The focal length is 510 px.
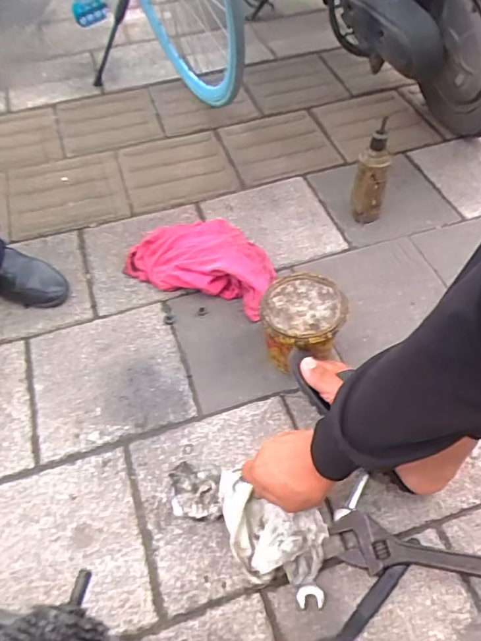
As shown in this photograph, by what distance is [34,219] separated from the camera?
1022 mm

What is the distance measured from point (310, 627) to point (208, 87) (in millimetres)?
1152

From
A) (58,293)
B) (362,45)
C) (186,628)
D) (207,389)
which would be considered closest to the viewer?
(186,628)

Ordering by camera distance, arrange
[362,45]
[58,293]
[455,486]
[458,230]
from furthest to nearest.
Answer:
[362,45] > [458,230] > [58,293] > [455,486]

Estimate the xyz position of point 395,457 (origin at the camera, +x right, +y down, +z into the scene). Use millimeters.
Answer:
(145, 129, 474)

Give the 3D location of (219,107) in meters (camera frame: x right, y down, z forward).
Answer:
(-0.051, -0.510, 1.213)

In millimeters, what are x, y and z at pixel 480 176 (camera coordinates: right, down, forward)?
(532, -320, 1121)

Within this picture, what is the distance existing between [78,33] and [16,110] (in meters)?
0.312

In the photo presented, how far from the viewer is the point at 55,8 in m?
1.551

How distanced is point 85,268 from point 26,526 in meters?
0.467

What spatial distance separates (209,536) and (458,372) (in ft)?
1.458

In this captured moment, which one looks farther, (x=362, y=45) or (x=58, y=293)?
(x=362, y=45)

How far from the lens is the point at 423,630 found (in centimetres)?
61.2

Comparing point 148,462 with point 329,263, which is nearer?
point 148,462

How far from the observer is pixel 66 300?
90.9 cm

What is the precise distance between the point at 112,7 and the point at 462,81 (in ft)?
2.900

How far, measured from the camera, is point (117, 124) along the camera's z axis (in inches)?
46.70

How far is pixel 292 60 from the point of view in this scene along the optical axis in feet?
4.448

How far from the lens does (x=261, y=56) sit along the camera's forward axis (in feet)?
4.391

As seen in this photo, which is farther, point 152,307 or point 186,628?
point 152,307

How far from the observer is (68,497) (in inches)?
28.02

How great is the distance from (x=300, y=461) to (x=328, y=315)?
0.260m

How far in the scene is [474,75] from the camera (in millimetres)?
1054
